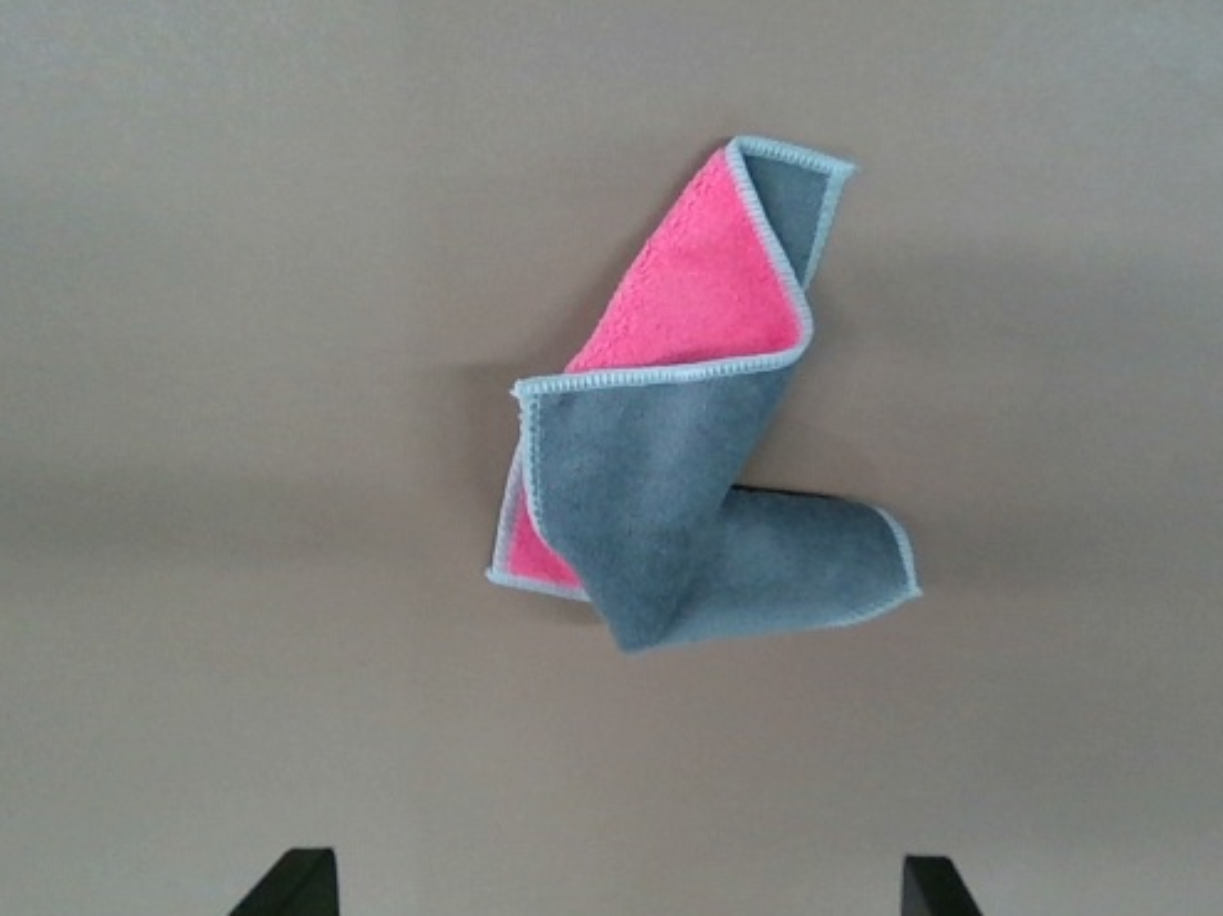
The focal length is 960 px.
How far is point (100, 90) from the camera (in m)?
0.31
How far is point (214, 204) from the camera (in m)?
0.33
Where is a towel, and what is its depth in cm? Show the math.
Position in the image: (627, 516)
Edges: (649, 239), (712, 638)
Span in pixels = √((712 − 649)² + (638 − 239)²) = 404 px
True span ≈ 15.0 cm
Distance from the camera = focal length × true span ÷ span in pixels = 960 × 15.0 ÷ 404 = 35.6 cm
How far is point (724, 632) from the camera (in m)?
0.38
